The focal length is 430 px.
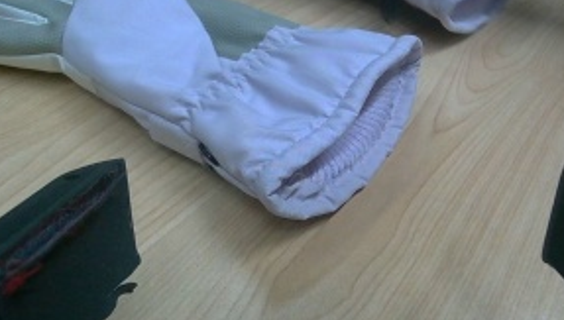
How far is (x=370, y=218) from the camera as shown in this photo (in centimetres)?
16.0

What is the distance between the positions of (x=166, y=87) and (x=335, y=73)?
0.221 ft

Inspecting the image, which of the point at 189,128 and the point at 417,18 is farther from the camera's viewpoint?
the point at 417,18

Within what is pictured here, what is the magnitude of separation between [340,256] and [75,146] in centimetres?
12.2

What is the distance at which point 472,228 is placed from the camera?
158 mm

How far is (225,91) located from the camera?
0.546 ft

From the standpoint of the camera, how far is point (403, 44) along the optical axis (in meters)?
0.174

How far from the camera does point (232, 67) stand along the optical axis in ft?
0.586

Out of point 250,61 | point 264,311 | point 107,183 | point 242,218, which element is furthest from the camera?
point 250,61

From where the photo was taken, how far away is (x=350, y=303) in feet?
0.441

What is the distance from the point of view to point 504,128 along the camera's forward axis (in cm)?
20.5

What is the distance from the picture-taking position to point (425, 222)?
0.160 metres

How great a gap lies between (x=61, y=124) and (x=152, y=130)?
5.0 centimetres

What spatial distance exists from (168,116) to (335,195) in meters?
0.072

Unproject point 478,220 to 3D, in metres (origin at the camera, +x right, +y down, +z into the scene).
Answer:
(0.076, 0.024, 0.161)

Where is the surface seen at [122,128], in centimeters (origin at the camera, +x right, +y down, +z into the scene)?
(-7.2, -1.4, 19.5)

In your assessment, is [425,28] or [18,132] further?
[425,28]

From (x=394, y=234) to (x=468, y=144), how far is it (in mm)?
70

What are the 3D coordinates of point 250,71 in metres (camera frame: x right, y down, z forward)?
(-0.013, -0.036, 0.174)

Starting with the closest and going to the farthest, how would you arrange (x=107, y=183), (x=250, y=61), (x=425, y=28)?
(x=107, y=183), (x=250, y=61), (x=425, y=28)

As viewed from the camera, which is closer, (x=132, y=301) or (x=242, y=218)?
(x=132, y=301)

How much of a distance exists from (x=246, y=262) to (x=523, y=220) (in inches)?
4.25

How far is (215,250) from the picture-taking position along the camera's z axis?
0.485 ft
